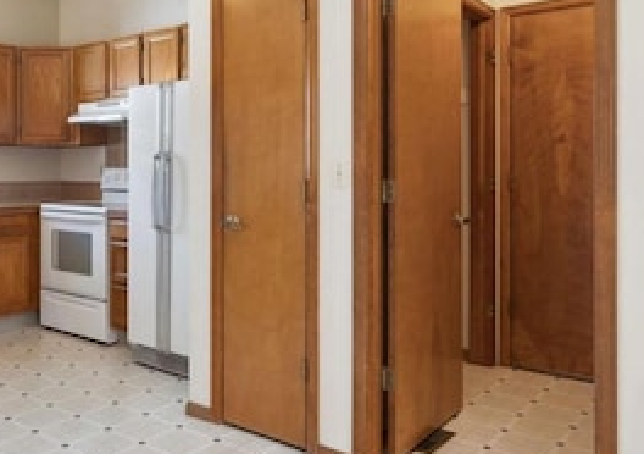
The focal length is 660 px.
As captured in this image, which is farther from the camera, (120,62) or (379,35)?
(120,62)

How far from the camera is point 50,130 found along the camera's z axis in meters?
5.06

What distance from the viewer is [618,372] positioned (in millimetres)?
2180

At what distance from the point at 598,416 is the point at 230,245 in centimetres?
159

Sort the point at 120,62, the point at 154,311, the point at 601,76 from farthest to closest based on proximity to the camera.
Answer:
the point at 120,62
the point at 154,311
the point at 601,76

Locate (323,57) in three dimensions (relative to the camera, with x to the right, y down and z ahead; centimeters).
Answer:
(-2, -69, 271)

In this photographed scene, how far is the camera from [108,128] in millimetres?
5283

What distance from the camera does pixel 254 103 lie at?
2.90 meters

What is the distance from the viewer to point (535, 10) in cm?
408

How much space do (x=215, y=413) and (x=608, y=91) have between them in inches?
82.9

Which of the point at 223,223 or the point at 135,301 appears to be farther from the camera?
the point at 135,301

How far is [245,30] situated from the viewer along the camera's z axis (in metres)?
2.92

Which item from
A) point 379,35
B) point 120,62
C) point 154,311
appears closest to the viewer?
point 379,35

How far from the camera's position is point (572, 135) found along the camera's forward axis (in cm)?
402

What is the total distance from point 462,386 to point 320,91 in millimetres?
1705

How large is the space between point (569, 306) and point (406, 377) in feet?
5.29

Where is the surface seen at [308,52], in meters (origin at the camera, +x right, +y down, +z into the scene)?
(-0.08, -0.72, 2.73)

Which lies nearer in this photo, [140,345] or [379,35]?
[379,35]

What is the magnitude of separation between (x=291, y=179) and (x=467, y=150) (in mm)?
1759

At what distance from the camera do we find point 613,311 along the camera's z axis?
2172 millimetres

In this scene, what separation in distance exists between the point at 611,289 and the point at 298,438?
54.6 inches

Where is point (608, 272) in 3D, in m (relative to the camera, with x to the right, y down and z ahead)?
(0.84, 0.13, 2.17)

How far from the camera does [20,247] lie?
468cm
